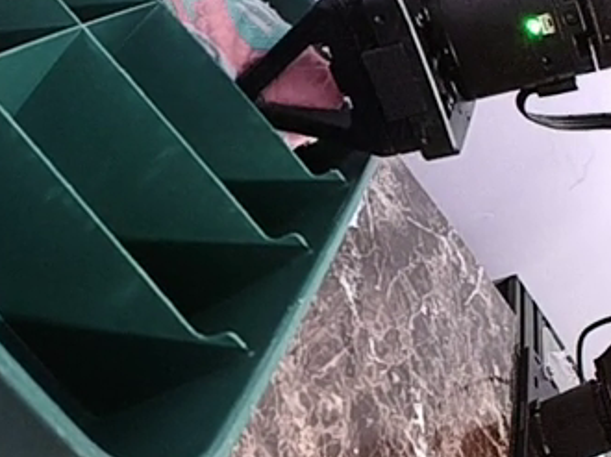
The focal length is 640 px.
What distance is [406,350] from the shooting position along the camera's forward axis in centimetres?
40.8

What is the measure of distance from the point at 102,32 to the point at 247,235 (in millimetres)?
98

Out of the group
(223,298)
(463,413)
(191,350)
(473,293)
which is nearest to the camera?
(191,350)

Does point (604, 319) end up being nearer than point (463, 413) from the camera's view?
No

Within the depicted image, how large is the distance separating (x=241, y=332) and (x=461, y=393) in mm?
296

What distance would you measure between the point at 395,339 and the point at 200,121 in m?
0.209

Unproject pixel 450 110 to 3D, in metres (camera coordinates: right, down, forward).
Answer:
(0.052, -0.042, 0.221)

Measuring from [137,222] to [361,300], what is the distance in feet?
0.658

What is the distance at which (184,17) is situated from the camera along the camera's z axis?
26.3 centimetres

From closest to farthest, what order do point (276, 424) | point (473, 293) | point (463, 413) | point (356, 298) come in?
point (276, 424) → point (356, 298) → point (463, 413) → point (473, 293)

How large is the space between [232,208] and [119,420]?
82 mm

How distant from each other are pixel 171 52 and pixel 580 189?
0.509m

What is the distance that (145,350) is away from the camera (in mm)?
180

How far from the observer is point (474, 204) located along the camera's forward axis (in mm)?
666

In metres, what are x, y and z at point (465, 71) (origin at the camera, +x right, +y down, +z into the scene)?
(0.060, -0.058, 0.227)

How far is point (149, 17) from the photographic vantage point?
0.816 feet

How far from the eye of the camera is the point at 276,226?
269 mm

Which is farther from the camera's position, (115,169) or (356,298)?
(356,298)

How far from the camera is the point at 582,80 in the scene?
580 mm

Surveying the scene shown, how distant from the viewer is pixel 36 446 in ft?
0.384

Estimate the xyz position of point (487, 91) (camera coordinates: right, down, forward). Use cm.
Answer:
(7.1, -5.2, 23.5)

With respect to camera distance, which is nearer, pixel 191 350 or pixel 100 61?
pixel 191 350

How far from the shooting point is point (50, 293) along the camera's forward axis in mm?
182
